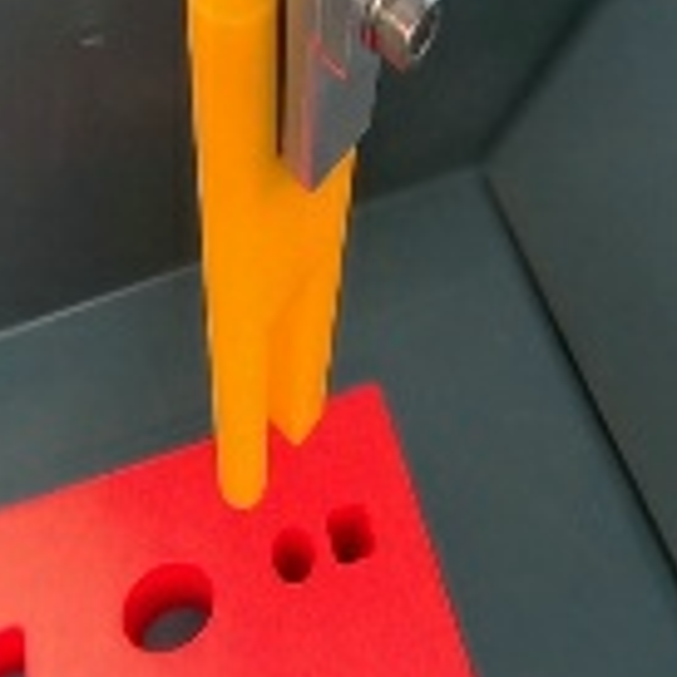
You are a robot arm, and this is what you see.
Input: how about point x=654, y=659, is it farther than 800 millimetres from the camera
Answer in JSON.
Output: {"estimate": false}
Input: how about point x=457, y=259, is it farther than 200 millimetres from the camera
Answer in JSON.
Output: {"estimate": true}
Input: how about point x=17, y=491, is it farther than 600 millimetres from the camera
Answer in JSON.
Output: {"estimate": false}
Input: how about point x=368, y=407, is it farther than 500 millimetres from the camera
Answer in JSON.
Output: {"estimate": false}
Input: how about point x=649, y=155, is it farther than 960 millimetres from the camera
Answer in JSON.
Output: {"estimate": false}
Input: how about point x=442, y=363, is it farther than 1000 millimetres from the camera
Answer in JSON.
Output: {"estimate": false}
